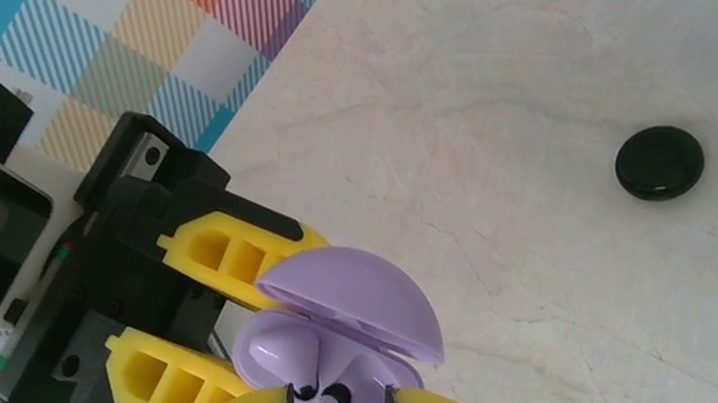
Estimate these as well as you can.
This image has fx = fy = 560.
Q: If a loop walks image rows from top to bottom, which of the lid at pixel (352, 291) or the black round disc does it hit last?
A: the lid
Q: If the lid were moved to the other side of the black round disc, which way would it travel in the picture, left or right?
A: right
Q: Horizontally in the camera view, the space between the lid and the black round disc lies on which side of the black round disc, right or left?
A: left
